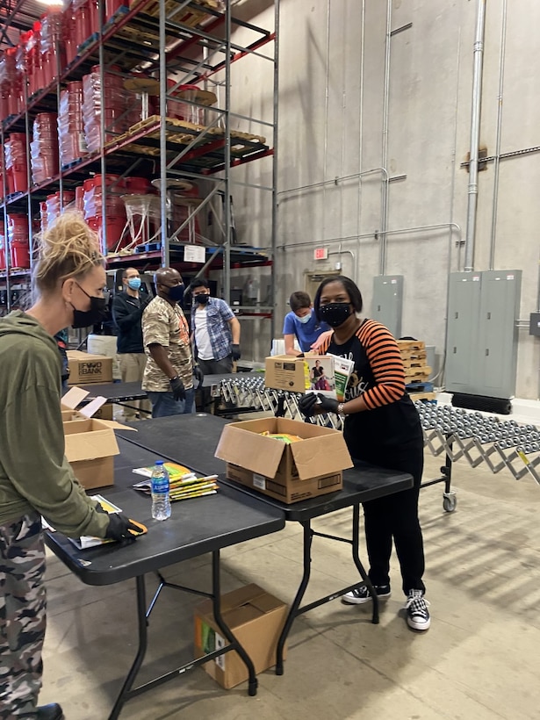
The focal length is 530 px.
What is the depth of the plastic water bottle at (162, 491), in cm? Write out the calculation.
Edges: (159, 460), (161, 521)
Physical span ≈ 20.5 cm
Apparent span = √((161 − 159)² + (521 − 460)²) = 61 px
Depth = focal length × physical span ÷ apparent span = 530 × 20.5 ÷ 61 = 178.1 cm
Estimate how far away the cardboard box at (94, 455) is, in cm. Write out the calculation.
Edges: (87, 418), (87, 491)
Physical span ≈ 27.5 cm
Apparent span = 491 − 418 = 73 px
Depth = focal length × physical span ÷ apparent span = 530 × 27.5 ÷ 73 = 199.7 cm
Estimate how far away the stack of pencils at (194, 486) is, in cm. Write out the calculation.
Edges: (169, 490), (217, 482)
Physical span ≈ 18.4 cm
Apparent span = √((217 − 169)² + (490 − 482)²) = 49 px
Depth = focal length × physical span ÷ apparent span = 530 × 18.4 ÷ 49 = 199.0 cm
